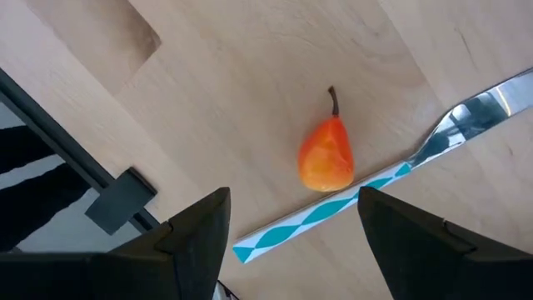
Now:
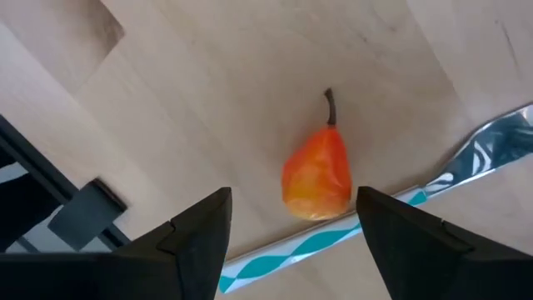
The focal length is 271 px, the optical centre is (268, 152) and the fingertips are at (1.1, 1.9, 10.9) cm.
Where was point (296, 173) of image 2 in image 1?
[309, 154]
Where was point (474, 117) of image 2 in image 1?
[443, 103]
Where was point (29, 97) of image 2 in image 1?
[74, 97]
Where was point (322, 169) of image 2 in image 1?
[330, 150]
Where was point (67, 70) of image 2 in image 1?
[109, 74]
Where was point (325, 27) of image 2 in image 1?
[324, 34]
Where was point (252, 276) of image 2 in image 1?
[268, 245]
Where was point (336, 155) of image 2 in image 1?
[340, 138]
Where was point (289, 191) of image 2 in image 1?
[303, 169]
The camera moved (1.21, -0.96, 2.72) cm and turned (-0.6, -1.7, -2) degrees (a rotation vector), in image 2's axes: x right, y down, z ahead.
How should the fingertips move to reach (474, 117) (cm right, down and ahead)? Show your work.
Match in image 1: (443, 103)
Lens distortion: small
Without the rotation = (443, 103) rotated by (0.6, 1.7, 2) degrees = (457, 105)
Shift in x = 457 - 474 = -17 px
Pixels from centre = 457 - 268 = 189 px
Depth = (focal length * move right - pixels from centre * move ahead) / shift = (271 * 1.21 - 189 * 2.72) / (-17) = (327.91 - 514.08) / (-17) = -186.17 / (-17) = 11.0 cm
Right of the camera = (x - centre x) * depth / focal length = (474 - 268) * 11.0 / 271 = 8.4 cm
Down from the camera = (y - centre y) * depth / focal length = (117 - 152) * 11.0 / 271 = -1.4 cm
From the fingertips = (right, down, depth) - fingertips = (8.4, -1.4, 11.0) - (1.1, 1.9, 10.9) = (7.3, -3.3, 0.1) cm
Is that point where the fingertips would close? no
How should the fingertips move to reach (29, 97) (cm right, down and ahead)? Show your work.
Match in image 1: (74, 97)
Lens distortion: small
Without the rotation = (74, 97) rotated by (0.6, 1.7, 2) degrees = (88, 89)
Shift in x = 88 - 29 = 59 px
Pixels from centre = 88 - 268 = -180 px
Depth = (focal length * move right - pixels from centre * move ahead) / shift = (271 * 1.21 - (-180) * 2.72) / 59 = (327.91 - (-489.6)) / 59 = 817.51 / 59 = 13.9 cm
Right of the camera ≈ -12.4 cm
Down from the camera ≈ -2.9 cm
From the fingertips = (right, down, depth) - fingertips = (-12.4, -2.9, 13.9) - (1.1, 1.9, 10.9) = (-13.5, -4.8, 3.0) cm
Is that point where the fingertips would close? no
